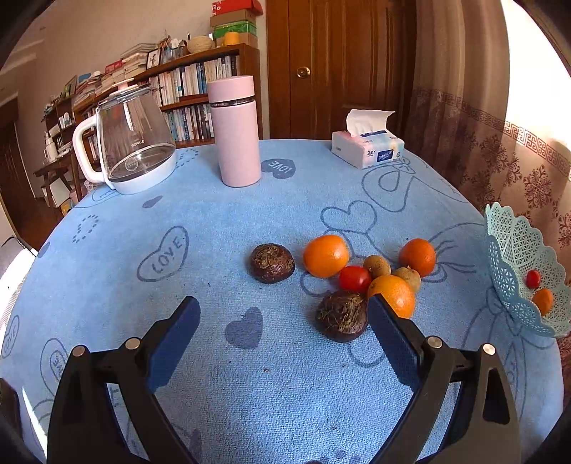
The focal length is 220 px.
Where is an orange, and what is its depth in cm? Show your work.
Location: (326, 255)
Endpoints: (304, 264), (347, 247)
Apparent size = √((347 - 304)² + (264 - 247)²) = 46 px
Actual size ≈ 3.9 cm
Distance = focal length × actual size / apparent size = 220 × 3.9 / 46 = 18.7 cm
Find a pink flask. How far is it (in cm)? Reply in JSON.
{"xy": [231, 95], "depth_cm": 22.9}
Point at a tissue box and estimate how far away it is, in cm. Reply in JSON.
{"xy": [379, 147], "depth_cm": 34.8}
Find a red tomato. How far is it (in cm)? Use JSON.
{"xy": [355, 279], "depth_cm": 17.1}
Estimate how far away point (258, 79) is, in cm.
97.3
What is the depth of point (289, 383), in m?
0.13
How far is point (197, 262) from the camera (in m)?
0.21
